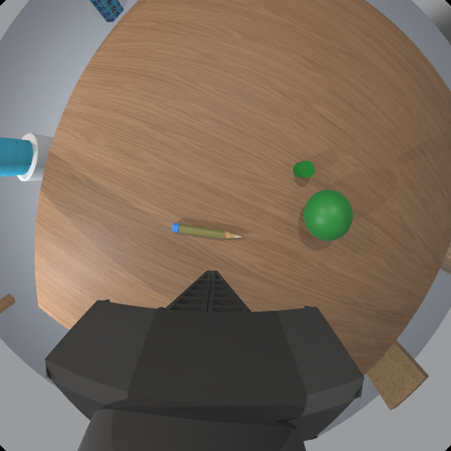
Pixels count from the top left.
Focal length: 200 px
Work out where to send the fingers, relative to themselves, to reach the cap.
a) right by 11.0 cm, then up by 8.6 cm, then forward by 10.2 cm
b) left by 11.0 cm, then up by 8.6 cm, then forward by 10.2 cm
c) left by 11.0 cm, then down by 8.6 cm, then forward by 10.2 cm
d) right by 11.0 cm, then down by 8.6 cm, then forward by 10.2 cm
Answer: a
What is the two-direction offset between the gripper axis and the point at [382, 278]?
a) left by 32.9 cm, then down by 10.1 cm
b) right by 32.9 cm, then down by 10.1 cm
c) right by 32.9 cm, then up by 10.1 cm
d) left by 32.9 cm, then up by 10.1 cm
Answer: b
The marker: left or right of the hand?
a) left
b) right
Answer: a
How far ahead of the fingertips is the point at [382, 278], measured along the gripper's pointing direction?
a) 12.9 cm
b) 25.7 cm
Answer: a
Report the distance the marker lies ahead of the fingertips along the gripper's heading.
a) 5.6 cm
b) 22.5 cm
c) 11.2 cm
d) 2.8 cm
Answer: c
